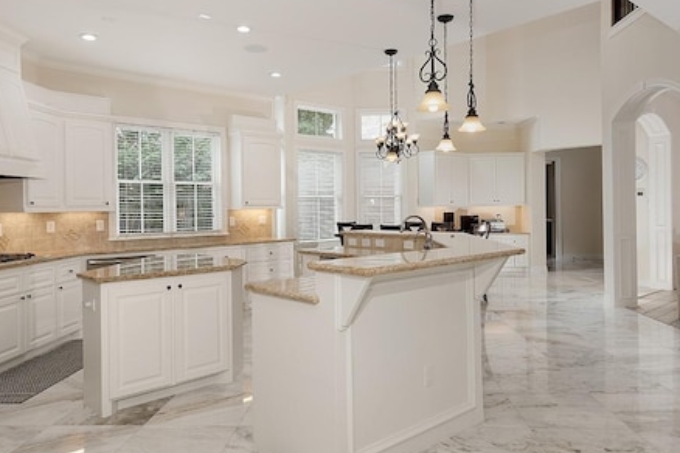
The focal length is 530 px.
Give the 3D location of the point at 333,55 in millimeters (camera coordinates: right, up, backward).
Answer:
(-89, 1918, -5902)

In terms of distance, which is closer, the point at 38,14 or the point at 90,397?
the point at 90,397

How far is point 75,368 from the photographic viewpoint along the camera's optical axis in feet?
14.1

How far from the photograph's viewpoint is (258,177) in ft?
24.4

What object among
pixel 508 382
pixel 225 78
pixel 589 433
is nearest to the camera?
pixel 589 433

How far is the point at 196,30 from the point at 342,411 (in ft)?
12.8

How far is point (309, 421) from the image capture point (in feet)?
8.51

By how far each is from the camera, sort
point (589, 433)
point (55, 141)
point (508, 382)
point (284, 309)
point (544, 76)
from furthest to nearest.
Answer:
point (544, 76) > point (55, 141) > point (508, 382) > point (589, 433) > point (284, 309)

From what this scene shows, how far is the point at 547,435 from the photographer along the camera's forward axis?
321 centimetres

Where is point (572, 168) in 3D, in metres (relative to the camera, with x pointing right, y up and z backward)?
(5.34, 1.37, -12.92)

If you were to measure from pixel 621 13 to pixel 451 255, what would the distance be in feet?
18.6

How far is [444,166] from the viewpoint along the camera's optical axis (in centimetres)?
1073

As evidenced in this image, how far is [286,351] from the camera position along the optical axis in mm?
2682

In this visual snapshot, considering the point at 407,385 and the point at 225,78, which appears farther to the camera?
the point at 225,78

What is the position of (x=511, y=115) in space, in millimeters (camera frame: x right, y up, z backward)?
(3284, 2160, -10622)

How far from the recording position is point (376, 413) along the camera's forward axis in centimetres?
266

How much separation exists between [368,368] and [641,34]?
5.62 metres

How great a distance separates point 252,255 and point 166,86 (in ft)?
8.25

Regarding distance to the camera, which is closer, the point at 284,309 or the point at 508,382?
the point at 284,309

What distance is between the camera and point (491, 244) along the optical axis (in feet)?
11.9

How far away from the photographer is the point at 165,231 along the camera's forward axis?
6724mm

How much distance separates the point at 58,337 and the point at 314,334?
11.6 ft

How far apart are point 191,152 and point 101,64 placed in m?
1.60
